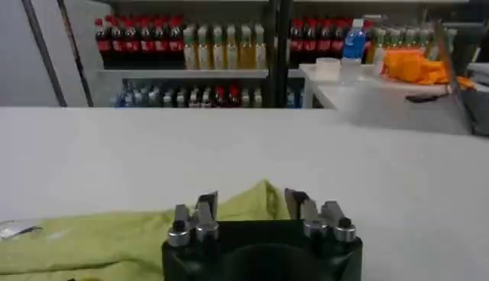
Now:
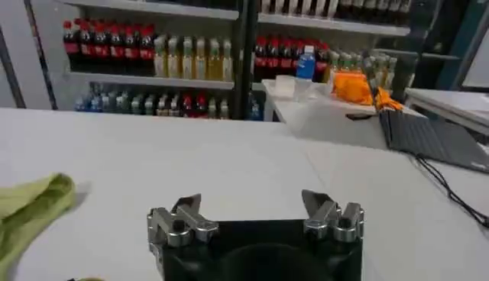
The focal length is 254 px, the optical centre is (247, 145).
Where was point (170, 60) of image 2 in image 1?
[200, 51]
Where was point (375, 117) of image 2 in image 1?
[444, 97]
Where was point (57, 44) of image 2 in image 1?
[91, 43]
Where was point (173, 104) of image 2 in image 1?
[204, 97]
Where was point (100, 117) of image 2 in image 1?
[133, 112]
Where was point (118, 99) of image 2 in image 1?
[150, 95]
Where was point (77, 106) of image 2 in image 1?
[112, 104]
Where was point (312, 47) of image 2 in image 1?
[361, 21]
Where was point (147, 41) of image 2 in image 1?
[176, 32]
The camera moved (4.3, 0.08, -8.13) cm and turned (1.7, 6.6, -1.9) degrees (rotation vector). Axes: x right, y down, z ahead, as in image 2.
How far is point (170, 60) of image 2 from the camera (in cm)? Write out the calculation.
Match in image 1: (200, 51)
Lens distortion: small
With the camera's turn undone = (200, 51) rotated by (-1.7, -6.6, 1.9) degrees = (173, 55)
Disparity in y = 55 - 60 = -5 px, too small to triangulate
Estimated depth ≈ 135.1 cm
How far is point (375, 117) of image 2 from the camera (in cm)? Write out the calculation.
Match in image 1: (444, 97)
Lens distortion: small
With the camera's turn undone = (444, 97) rotated by (-1.7, -6.6, 1.9) degrees = (401, 114)
Disparity in x = 401 - 375 = 26 px
Pixels from centre = 401 - 247 = 154 px
Depth = (focal length * move right - pixels from centre * move ahead) / disparity = (254 * 4.3 - 154 * (-8.13)) / 26 = (1092.2 - (-1252.02)) / 26 = 2344.22 / 26 = 90.2 cm
